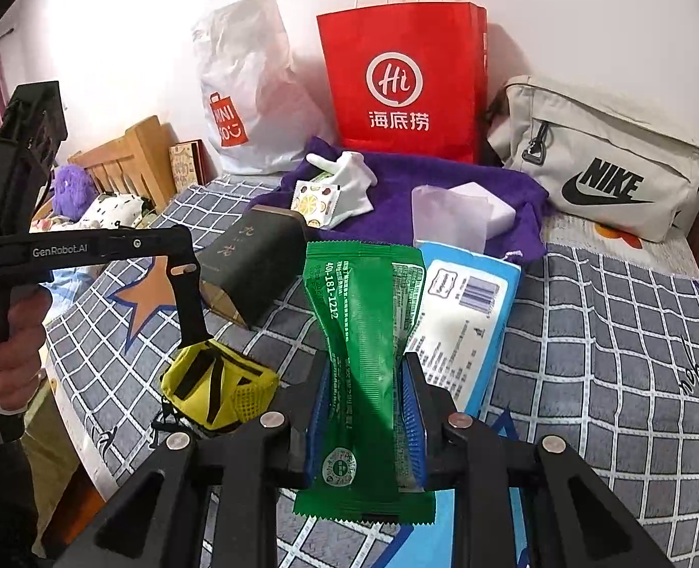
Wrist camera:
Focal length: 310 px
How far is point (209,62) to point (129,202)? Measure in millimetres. 1012
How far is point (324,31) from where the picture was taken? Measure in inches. 13.9
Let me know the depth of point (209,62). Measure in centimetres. 37.2
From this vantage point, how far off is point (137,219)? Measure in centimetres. 105.0
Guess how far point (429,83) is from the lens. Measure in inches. 13.8
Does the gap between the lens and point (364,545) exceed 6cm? Yes.
